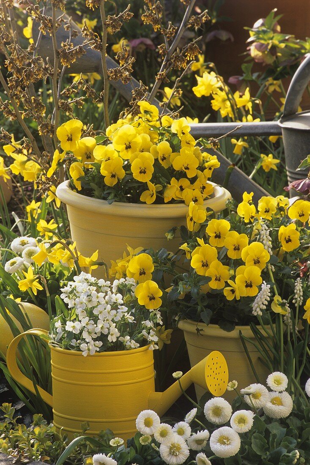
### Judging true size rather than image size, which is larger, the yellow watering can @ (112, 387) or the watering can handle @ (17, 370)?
That would be the yellow watering can.

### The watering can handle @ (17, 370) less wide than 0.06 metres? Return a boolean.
False

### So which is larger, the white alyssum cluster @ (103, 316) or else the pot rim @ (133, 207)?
Going with the pot rim.

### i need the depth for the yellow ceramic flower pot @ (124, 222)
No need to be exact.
The yellow ceramic flower pot @ (124, 222) sits about 1.4 metres away.

